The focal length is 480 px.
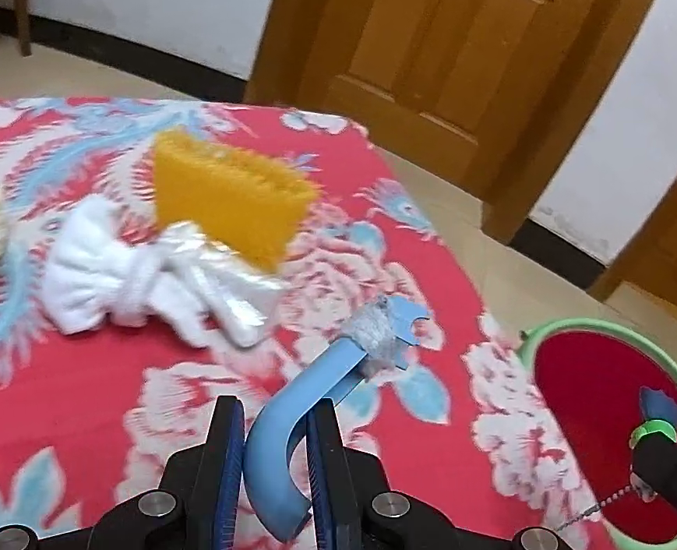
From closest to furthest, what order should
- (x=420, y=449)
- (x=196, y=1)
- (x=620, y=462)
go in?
(x=420, y=449) < (x=620, y=462) < (x=196, y=1)

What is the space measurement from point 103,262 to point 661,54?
144.8 centimetres

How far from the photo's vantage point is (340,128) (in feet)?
1.510

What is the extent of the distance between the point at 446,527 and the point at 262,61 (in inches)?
59.61

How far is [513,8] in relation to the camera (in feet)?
4.163

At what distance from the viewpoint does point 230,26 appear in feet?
4.439

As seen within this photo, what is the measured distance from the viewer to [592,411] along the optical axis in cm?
48.1

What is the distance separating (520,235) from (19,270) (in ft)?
4.929

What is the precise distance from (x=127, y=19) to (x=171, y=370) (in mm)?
1636

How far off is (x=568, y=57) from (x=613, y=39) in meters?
0.253

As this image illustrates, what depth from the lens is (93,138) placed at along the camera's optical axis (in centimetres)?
32.0

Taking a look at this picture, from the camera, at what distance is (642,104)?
1126 millimetres

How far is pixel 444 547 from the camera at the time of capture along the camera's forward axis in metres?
0.067

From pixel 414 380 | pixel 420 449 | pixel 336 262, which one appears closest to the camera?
pixel 420 449

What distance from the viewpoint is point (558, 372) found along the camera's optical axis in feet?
1.512

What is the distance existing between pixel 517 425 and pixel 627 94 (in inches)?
50.08

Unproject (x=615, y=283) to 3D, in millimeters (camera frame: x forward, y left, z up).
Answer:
(1483, -973, -22)

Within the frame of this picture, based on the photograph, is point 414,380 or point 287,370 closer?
point 287,370

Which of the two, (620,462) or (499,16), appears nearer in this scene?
(620,462)

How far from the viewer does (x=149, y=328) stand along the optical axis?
0.228m

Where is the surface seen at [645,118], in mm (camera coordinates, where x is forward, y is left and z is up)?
(1146, -909, 454)

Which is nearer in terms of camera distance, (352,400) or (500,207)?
(352,400)

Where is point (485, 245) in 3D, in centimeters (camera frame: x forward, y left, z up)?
(148.4, -47.0, 9.6)
